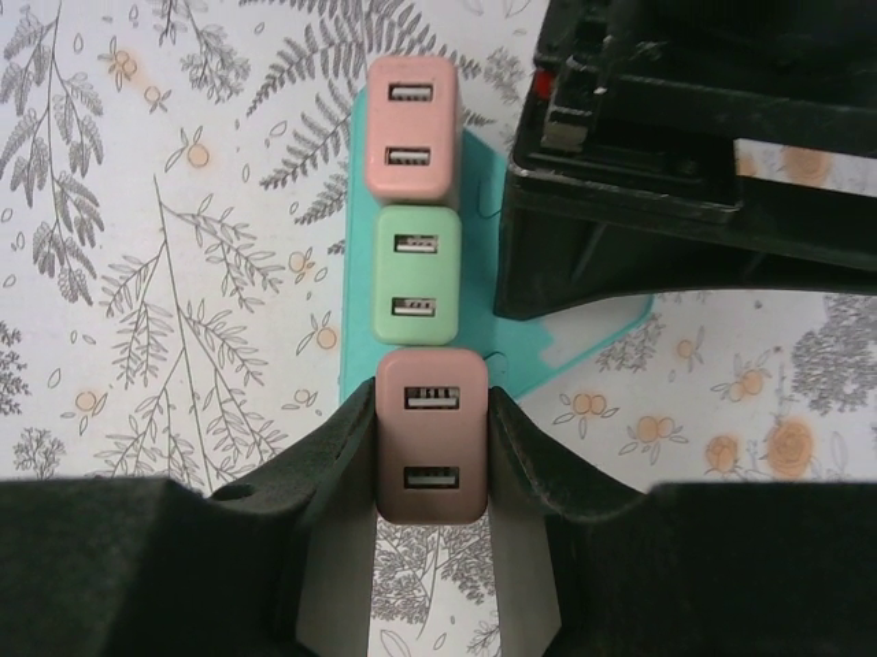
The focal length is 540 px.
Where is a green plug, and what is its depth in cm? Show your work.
Location: (418, 274)
Edges: (372, 273), (459, 276)
Size in pixels = √((459 - 372)² + (276 - 273)²) = 87 px
True size ≈ 2.5 cm
Distance from the camera = focal length · true size / size in pixels = 540 · 2.5 / 87 = 15.5 cm
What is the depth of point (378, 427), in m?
0.119
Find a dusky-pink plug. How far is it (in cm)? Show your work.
Location: (432, 435)
Edges: (431, 348), (431, 523)
Size in pixels = 523 - 348 = 175 px
True size ≈ 4.1 cm
Distance from the camera = focal length · true size / size in pixels = 540 · 4.1 / 175 = 12.7 cm
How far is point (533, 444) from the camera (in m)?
0.099
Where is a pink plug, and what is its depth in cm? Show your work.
Location: (411, 126)
Edges: (410, 202), (416, 56)
Size in pixels = √((416 - 410)² + (202 - 56)²) = 146 px
True size ≈ 4.0 cm
Distance from the camera = focal length · true size / size in pixels = 540 · 4.0 / 146 = 14.8 cm
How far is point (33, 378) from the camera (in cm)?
20.8
